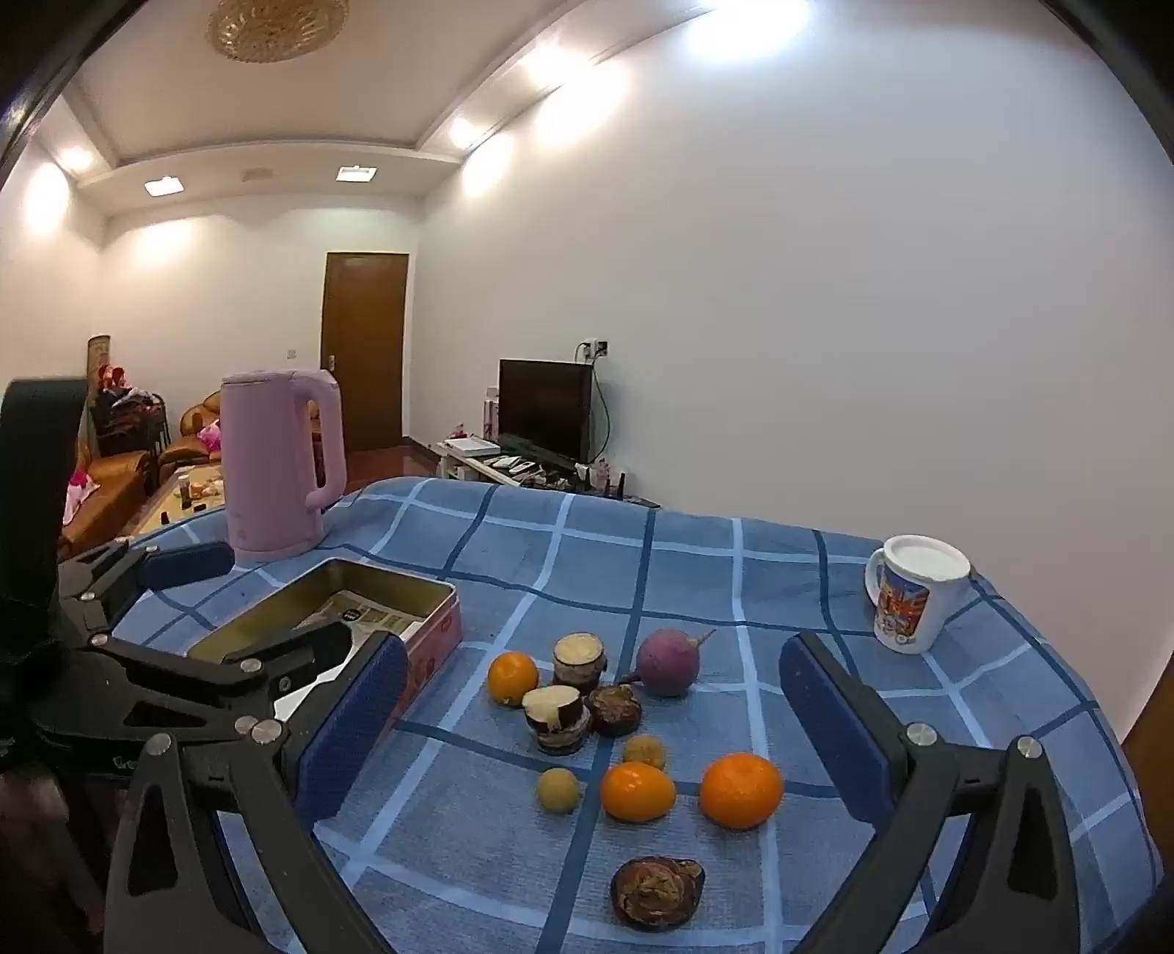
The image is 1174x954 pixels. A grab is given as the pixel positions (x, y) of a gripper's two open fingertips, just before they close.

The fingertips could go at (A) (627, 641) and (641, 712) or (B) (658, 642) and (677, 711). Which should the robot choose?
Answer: B

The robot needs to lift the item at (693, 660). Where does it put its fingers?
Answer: [[614, 657], [721, 680]]

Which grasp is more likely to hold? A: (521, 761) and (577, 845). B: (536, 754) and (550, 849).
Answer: A

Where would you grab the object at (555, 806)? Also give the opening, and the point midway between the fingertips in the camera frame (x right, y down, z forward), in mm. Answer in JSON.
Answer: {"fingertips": [[531, 818], [583, 776]], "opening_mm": 44, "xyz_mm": [-20, 164, 216]}

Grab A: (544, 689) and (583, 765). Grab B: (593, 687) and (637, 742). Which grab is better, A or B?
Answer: A

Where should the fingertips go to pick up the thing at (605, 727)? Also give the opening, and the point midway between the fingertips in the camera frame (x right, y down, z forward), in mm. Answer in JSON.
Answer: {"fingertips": [[515, 704], [640, 735]], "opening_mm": 85, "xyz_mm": [-11, 140, 270]}

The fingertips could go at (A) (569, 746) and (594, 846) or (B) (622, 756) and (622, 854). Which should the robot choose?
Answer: B

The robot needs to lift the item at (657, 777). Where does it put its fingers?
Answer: [[615, 755], [653, 855]]

